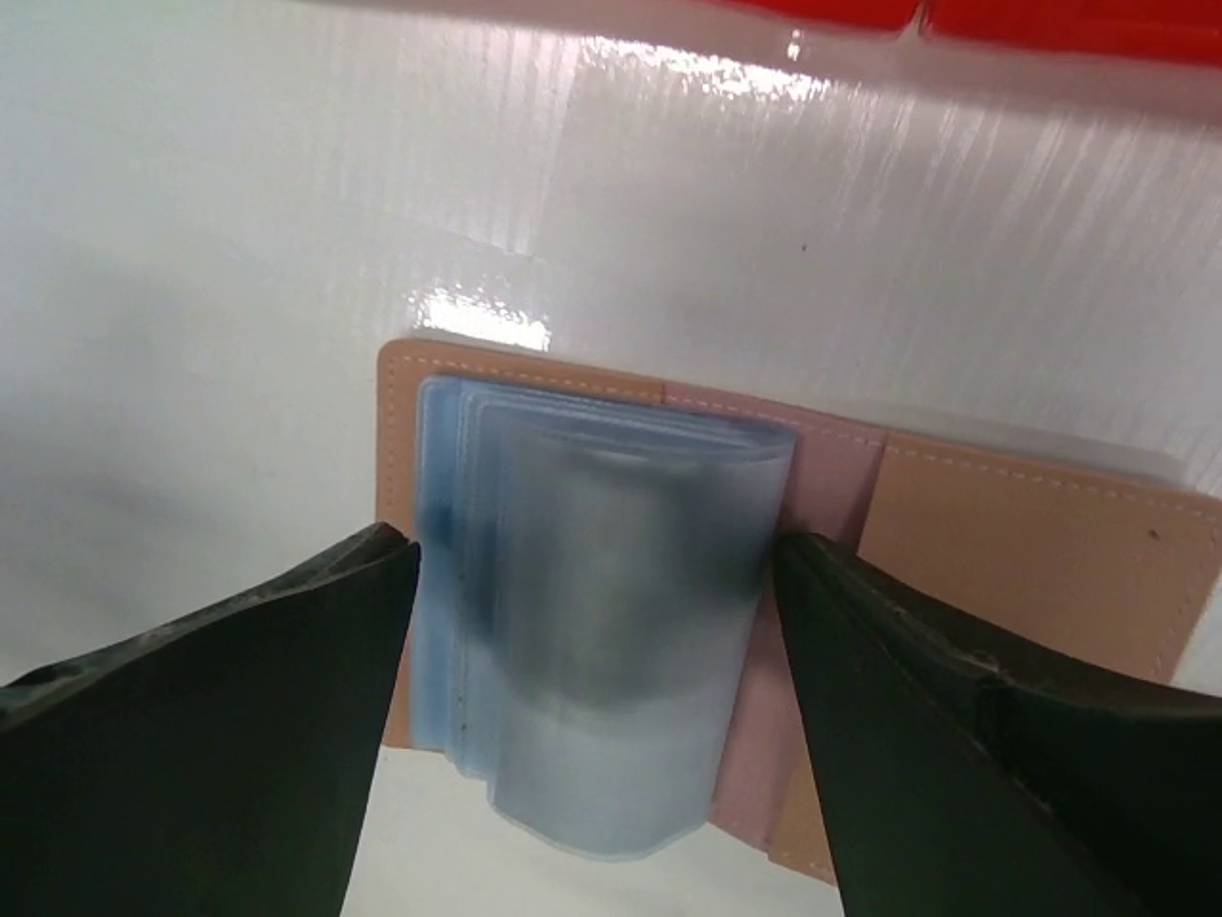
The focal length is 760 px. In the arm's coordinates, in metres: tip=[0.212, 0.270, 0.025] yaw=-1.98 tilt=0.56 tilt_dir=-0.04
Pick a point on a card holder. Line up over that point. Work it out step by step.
Card holder: pixel (596, 533)
Going straight down, the gripper lands at: (597, 551)
Offset right in the image ≈ 0.003 m
Offset up in the image ≈ 0.009 m
Image right, in the arm's axes = (cos(yaw), sin(yaw)) = (cos(-1.98), sin(-1.98)) = (-0.398, -0.917)
Image up, in the arm's axes = (-sin(yaw), cos(yaw)) = (0.917, -0.398)
Move = offset right * image right + offset up * image up = 0.003 * (-0.398, -0.917) + 0.009 * (0.917, -0.398) = (0.007, -0.006) m
New position = tip + move = (0.212, 0.270) + (0.007, -0.006) = (0.219, 0.264) m
Distance to move = sqrt(0.007^2 + (-0.006)^2) = 0.009 m
Lined up before the move (within 0.02 m)? 0.009 < 0.02, so yes
